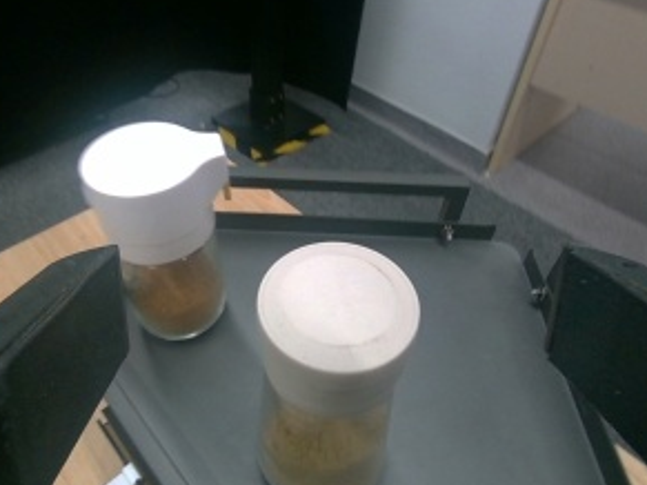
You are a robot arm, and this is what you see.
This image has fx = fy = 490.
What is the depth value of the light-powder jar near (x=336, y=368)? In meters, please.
0.163 meters.
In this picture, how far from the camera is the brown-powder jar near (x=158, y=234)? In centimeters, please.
24.0 centimeters.
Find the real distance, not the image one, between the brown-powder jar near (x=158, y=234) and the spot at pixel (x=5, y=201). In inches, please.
58.7 inches.
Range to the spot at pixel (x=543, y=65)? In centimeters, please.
153.2 centimeters.
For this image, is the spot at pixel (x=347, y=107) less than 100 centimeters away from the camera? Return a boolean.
False
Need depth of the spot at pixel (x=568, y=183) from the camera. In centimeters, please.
181.1 centimeters.
